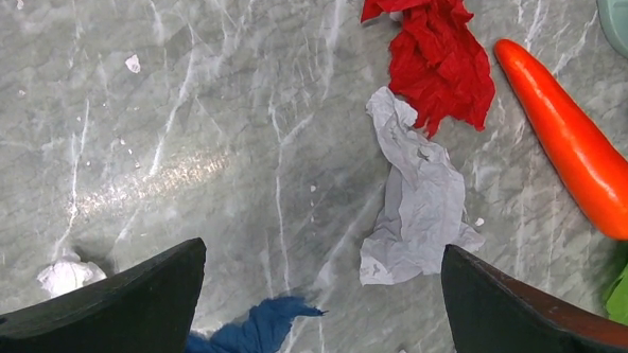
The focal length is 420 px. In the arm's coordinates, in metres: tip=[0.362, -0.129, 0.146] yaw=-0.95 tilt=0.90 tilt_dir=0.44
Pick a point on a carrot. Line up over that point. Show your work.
Carrot: at (611, 194)
Going straight down, the gripper lands at: (286, 229)
Error right in the image ≈ 0.226 m
Error up in the image ≈ 0.025 m
Image right, in the arm's axes = (cos(yaw), sin(yaw)) = (cos(-0.95), sin(-0.95)) = (0.582, -0.813)
Image up, in the arm's axes = (-sin(yaw), cos(yaw)) = (0.813, 0.582)
Move = error right × image right + error up × image up = 0.226 × (0.582, -0.813) + 0.025 × (0.813, 0.582) = (0.152, -0.169) m
Target = tip + move = (0.362, -0.129) + (0.152, -0.169) = (0.514, -0.298) m
Length of the move = √(0.152² + (-0.169)²) = 0.227 m
Already lined up (within 0.02 m)? 0.227 ≥ 0.02, so no
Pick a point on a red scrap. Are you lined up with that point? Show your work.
Red scrap: at (439, 70)
Going straight down, the gripper lands at: (286, 229)
Error right in the image ≈ 0.093 m
Error up in the image ≈ 0.102 m
Image right, in the arm's axes = (cos(yaw), sin(yaw)) = (cos(-0.95), sin(-0.95)) = (0.582, -0.813)
Image up, in the arm's axes = (-sin(yaw), cos(yaw)) = (0.813, 0.582)
Move = error right × image right + error up × image up = 0.093 × (0.582, -0.813) + 0.102 × (0.813, 0.582) = (0.137, -0.016) m
Target = tip + move = (0.362, -0.129) + (0.137, -0.016) = (0.499, -0.145) m
Length of the move = √(0.137² + (-0.016)²) = 0.138 m
Lined up (within 0.02 m)? 0.138 ≥ 0.02, so no
